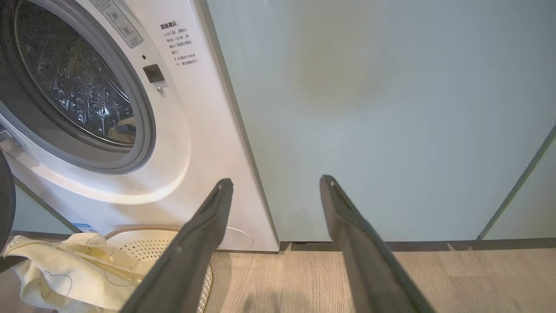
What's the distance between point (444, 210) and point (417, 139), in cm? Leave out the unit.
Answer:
18.6
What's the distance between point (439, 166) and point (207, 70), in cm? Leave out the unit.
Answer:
35.8
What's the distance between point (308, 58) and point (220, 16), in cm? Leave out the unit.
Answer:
10.4
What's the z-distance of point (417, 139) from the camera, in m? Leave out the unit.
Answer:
0.290
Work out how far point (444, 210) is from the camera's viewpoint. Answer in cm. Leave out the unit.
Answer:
37.8
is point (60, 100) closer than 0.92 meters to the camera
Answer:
Yes.
